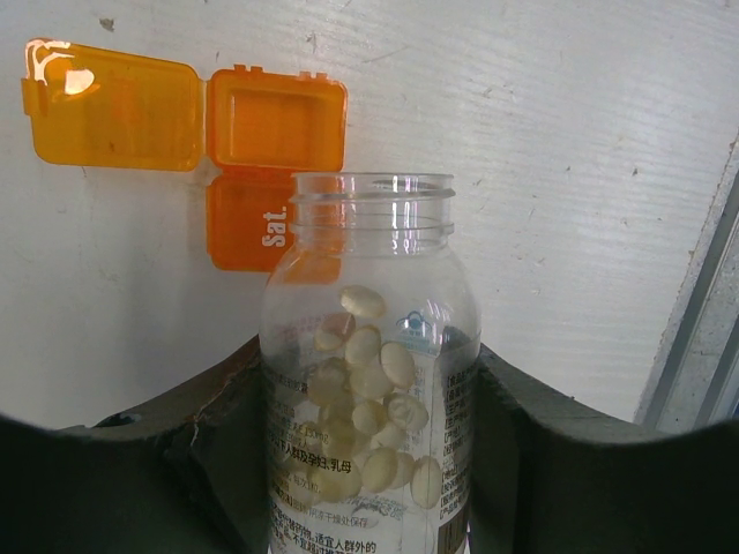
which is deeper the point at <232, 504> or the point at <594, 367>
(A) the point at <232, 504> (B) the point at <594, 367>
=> B
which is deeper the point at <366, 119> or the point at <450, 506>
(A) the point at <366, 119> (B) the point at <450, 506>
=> A
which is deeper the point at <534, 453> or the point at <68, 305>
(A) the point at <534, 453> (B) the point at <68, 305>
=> B
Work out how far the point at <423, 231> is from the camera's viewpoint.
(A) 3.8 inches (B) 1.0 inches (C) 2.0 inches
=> A
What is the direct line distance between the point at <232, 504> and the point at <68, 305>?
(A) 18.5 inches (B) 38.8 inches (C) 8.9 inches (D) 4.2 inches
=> D
